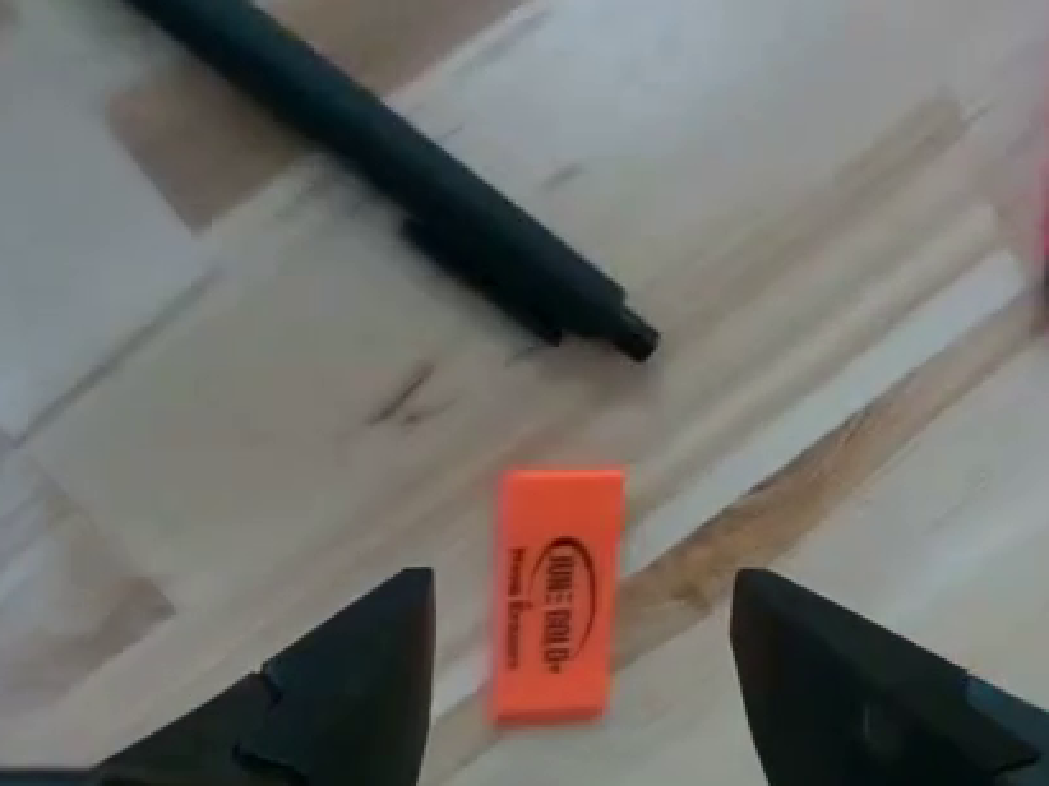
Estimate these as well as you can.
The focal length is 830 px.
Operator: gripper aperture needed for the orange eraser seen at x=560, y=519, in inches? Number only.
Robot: 0.8
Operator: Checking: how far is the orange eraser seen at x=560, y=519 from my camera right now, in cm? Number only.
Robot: 13.8
